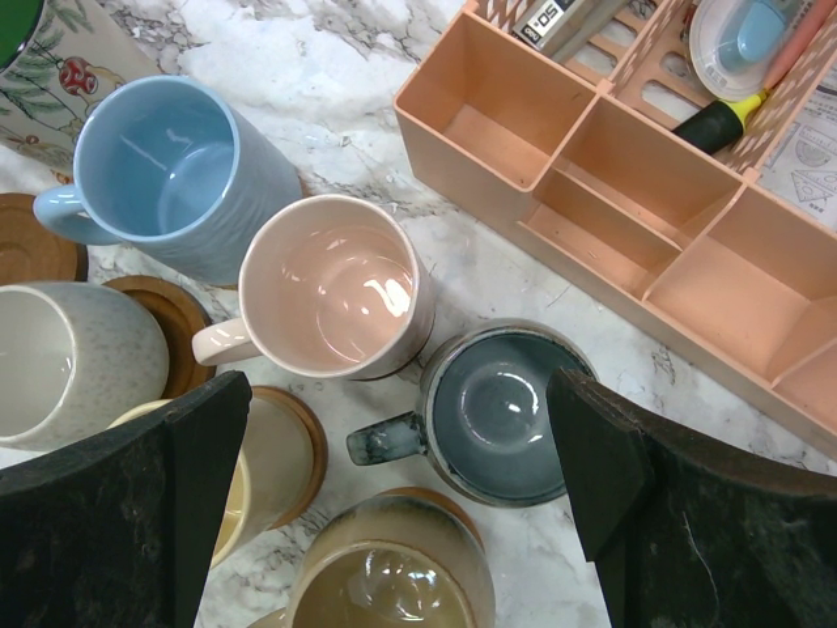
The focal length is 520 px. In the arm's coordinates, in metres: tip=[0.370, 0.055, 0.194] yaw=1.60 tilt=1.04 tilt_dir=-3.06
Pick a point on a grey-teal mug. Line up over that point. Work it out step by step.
Grey-teal mug: at (478, 421)
Going straight down, the gripper lands at: (421, 386)
Error right in the picture ≈ 0.026 m
Error up in the picture ≈ -0.017 m
Picture right, in the arm's axes = (cos(yaw), sin(yaw)) = (cos(1.60), sin(1.60)) = (-0.029, 1.000)
Picture up, in the arm's axes = (-sin(yaw), cos(yaw)) = (-1.000, -0.029)
Move = error right × picture right + error up × picture up = 0.026 × (-0.029, 1.000) + (-0.017) × (-1.000, -0.029) = (0.016, 0.026) m
New position = tip + move = (0.370, 0.055) + (0.016, 0.026) = (0.386, 0.081) m
Distance to move = √(0.016² + 0.026²) = 0.031 m
Lined up before moving (within 0.02 m)? 0.031 ≥ 0.02, so no
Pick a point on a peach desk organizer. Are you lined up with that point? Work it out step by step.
Peach desk organizer: at (556, 153)
Going straight down, the gripper lands at: (421, 386)
Error right in the picture ≈ 0.065 m
Error up in the picture ≈ 0.109 m
Picture right, in the arm's axes = (cos(yaw), sin(yaw)) = (cos(1.60), sin(1.60)) = (-0.029, 1.000)
Picture up, in the arm's axes = (-sin(yaw), cos(yaw)) = (-1.000, -0.029)
Move = error right × picture right + error up × picture up = 0.065 × (-0.029, 1.000) + 0.109 × (-1.000, -0.029) = (-0.111, 0.062) m
New position = tip + move = (0.370, 0.055) + (-0.111, 0.062) = (0.259, 0.117) m
Distance to move = √((-0.111)² + 0.062²) = 0.127 m
Lined up (within 0.02 m)? 0.127 ≥ 0.02, so no
